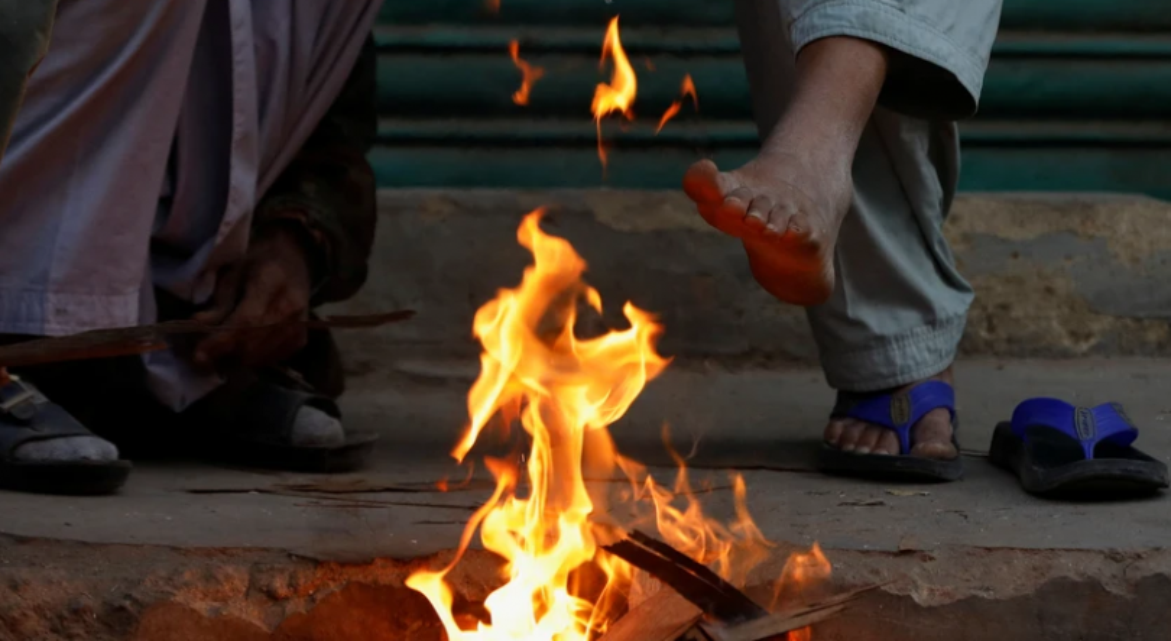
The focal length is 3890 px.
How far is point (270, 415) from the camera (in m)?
4.214
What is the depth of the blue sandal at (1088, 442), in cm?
402.4
